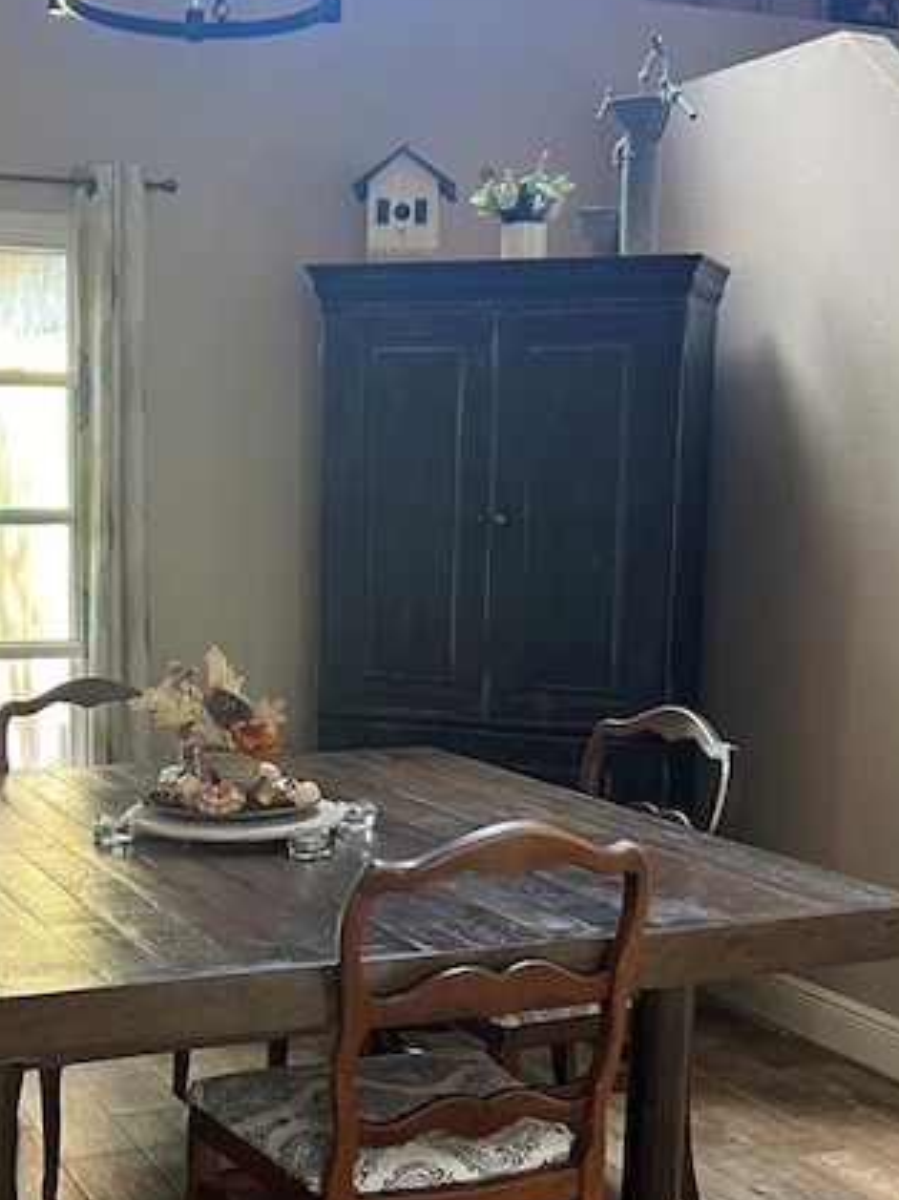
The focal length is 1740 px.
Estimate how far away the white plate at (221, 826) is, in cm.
290.0
